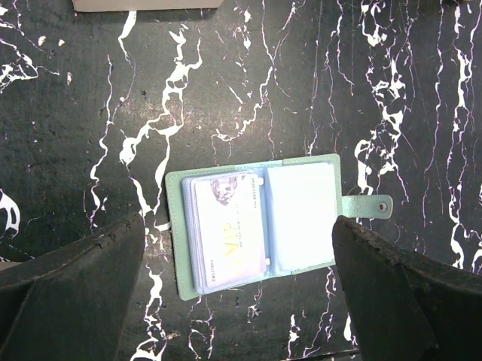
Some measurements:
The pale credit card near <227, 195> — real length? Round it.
Approximately 9 cm
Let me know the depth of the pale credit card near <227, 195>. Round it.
Approximately 26 cm
